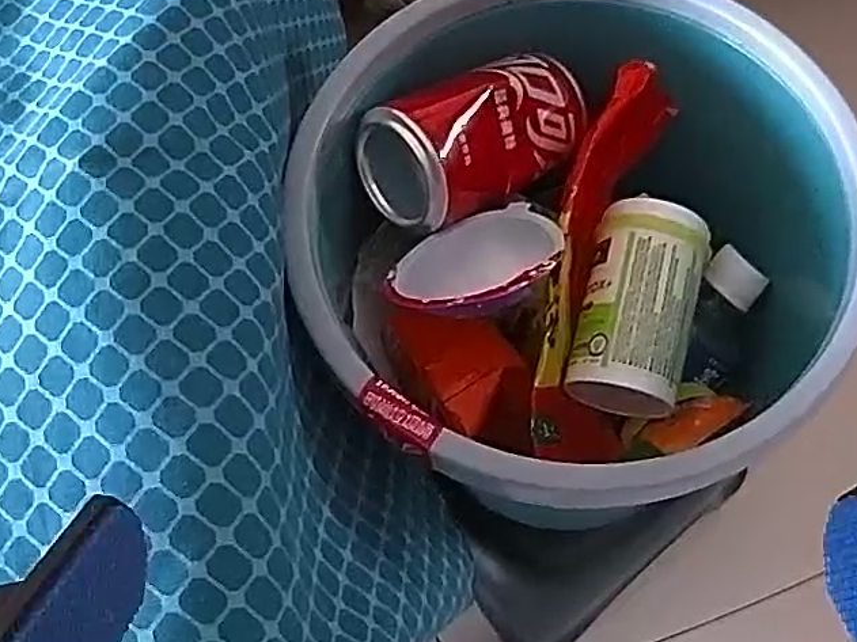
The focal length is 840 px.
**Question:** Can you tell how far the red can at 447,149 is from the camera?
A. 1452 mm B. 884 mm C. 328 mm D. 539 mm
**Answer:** C. 328 mm

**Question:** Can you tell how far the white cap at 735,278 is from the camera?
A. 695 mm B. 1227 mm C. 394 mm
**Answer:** C. 394 mm

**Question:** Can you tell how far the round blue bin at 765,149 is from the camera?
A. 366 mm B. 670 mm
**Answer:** A. 366 mm

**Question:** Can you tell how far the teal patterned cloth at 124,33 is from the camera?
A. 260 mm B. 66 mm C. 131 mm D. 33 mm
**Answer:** A. 260 mm

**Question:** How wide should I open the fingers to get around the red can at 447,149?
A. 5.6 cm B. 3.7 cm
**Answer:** A. 5.6 cm

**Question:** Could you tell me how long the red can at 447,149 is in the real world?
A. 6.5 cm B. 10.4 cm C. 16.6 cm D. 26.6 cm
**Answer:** B. 10.4 cm

